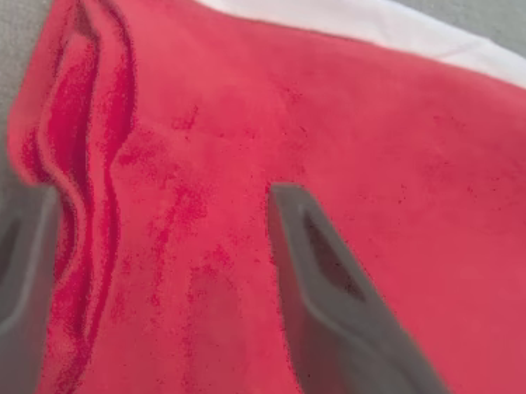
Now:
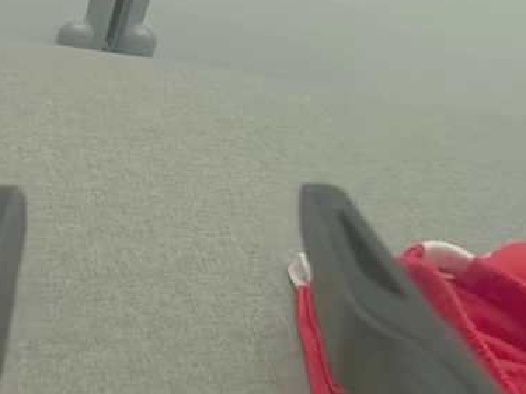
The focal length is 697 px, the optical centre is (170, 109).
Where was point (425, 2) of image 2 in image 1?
out of view
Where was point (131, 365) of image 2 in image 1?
hidden
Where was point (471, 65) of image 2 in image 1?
out of view
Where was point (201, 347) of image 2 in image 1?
hidden
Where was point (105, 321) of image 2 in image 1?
hidden
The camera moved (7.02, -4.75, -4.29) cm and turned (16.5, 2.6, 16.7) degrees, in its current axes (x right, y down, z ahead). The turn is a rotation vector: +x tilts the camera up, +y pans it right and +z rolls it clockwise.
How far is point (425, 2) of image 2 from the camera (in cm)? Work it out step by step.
Same point in image 1: out of view, so can't triangulate
Estimated depth ≈ 84.8 cm
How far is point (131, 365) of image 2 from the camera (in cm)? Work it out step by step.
Same point in image 1: hidden, so can't triangulate
Estimated depth ≈ 24.0 cm
